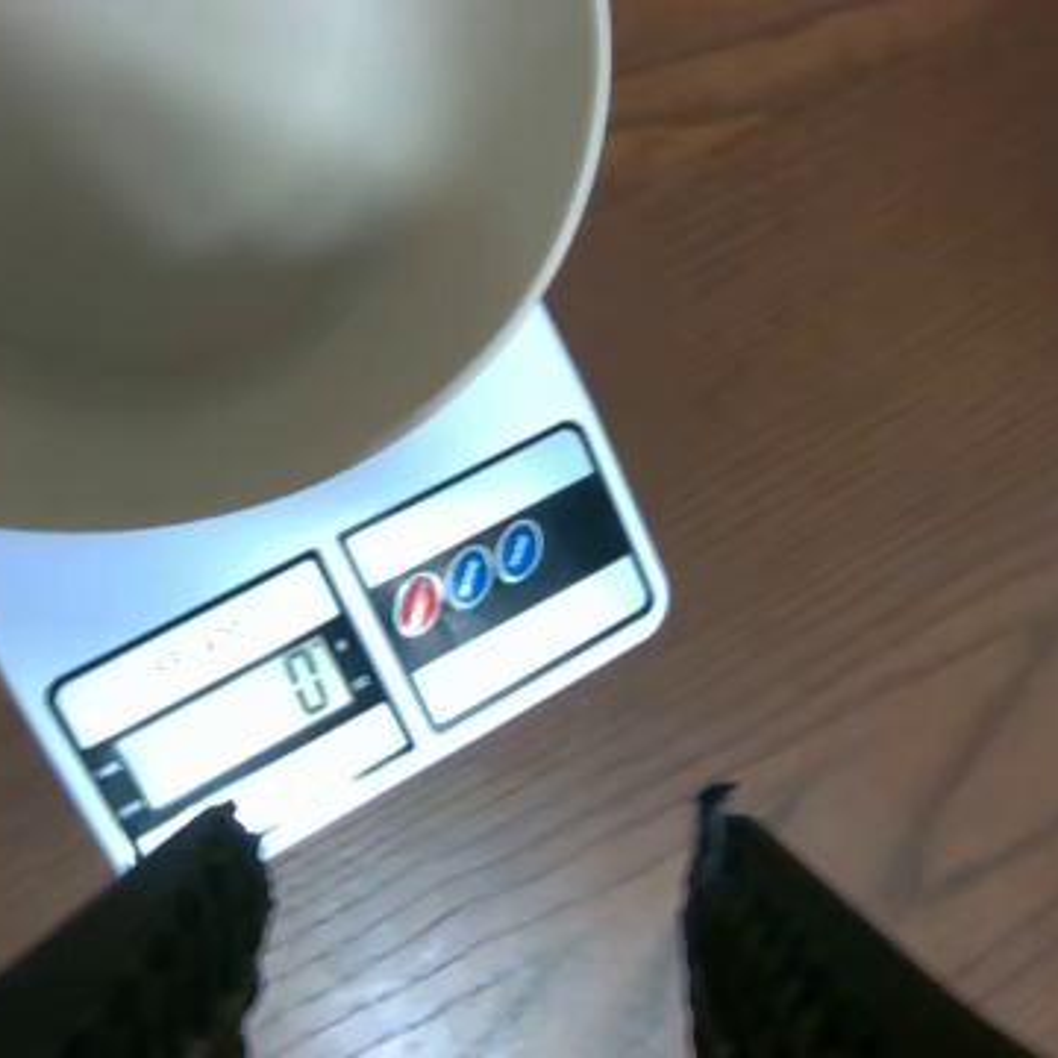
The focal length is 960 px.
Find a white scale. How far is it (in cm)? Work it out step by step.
Position in the image: (257, 656)
Endpoints: (25, 713), (633, 502)
Size in the image = sqrt((633 - 25)^2 + (713 - 502)^2) = 644 px
Actual size: about 15.3 cm
Distance = focal length * actual size / size in the image = 960 * 15.3 / 644 = 22.8 cm
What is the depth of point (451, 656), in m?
0.237
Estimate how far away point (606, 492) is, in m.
0.247
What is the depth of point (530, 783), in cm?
25.8
